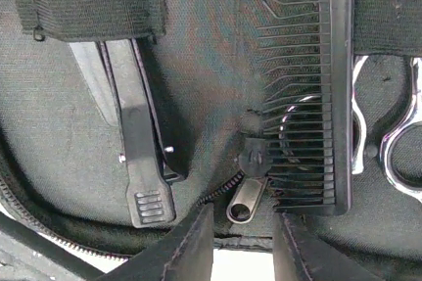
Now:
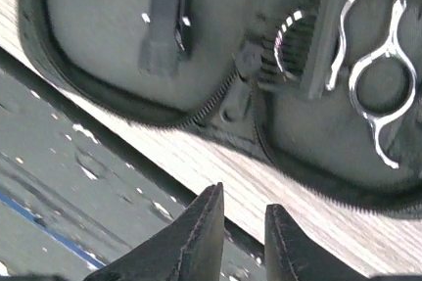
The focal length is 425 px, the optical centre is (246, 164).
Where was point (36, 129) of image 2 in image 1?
out of view
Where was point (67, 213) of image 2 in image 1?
out of view
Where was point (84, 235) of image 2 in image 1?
out of view
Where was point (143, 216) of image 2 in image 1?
out of view
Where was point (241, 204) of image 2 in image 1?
out of view
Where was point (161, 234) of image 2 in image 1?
on the gripper
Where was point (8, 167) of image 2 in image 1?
out of view
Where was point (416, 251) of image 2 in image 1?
out of view
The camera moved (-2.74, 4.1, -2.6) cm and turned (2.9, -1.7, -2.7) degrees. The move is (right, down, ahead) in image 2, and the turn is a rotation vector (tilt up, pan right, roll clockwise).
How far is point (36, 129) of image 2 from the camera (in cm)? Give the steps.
Match in image 1: out of view, so can't triangulate
Estimated depth ≈ 19.7 cm
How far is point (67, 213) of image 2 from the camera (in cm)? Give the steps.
Match in image 1: out of view, so can't triangulate
Estimated depth ≈ 21.4 cm
